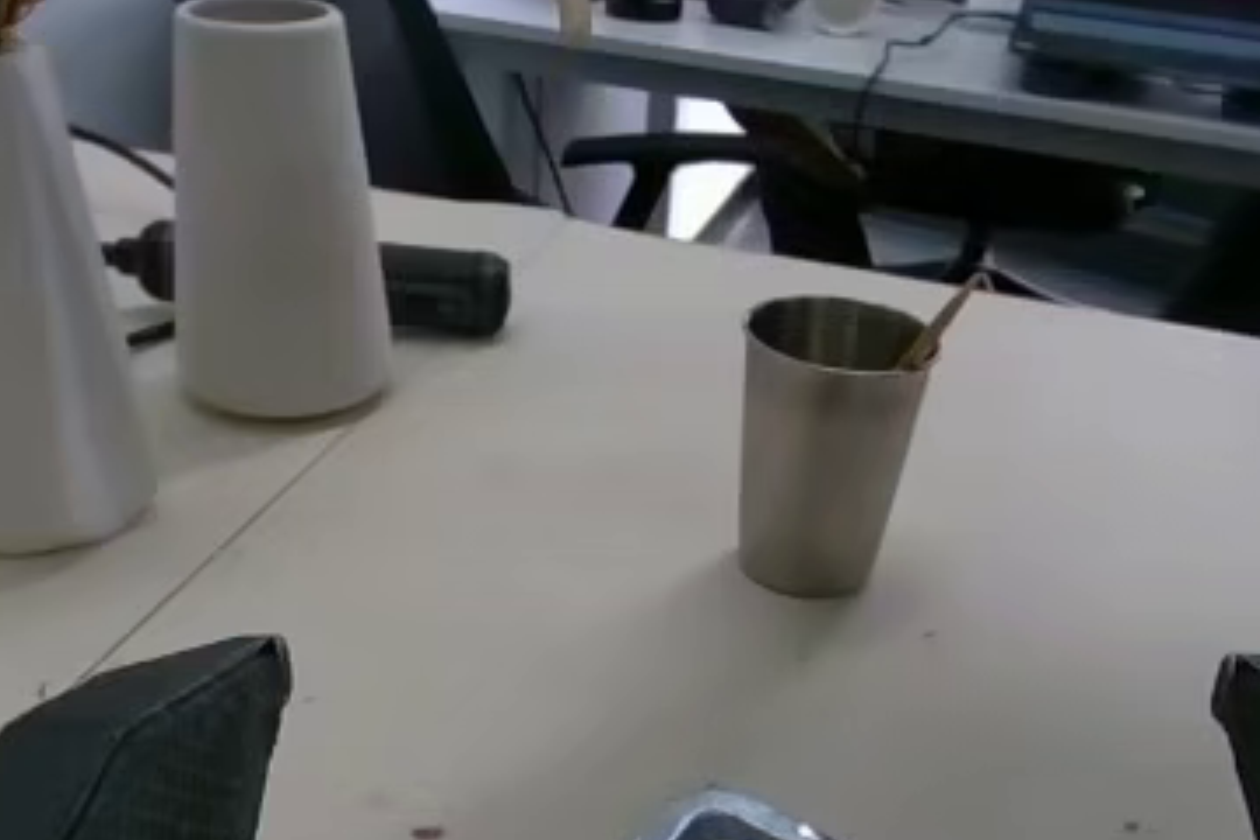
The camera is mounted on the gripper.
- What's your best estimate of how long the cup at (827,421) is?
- 0.097 metres
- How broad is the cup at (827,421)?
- 0.051 metres
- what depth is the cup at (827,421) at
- 0.408 metres
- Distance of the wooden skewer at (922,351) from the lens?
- 0.415 metres
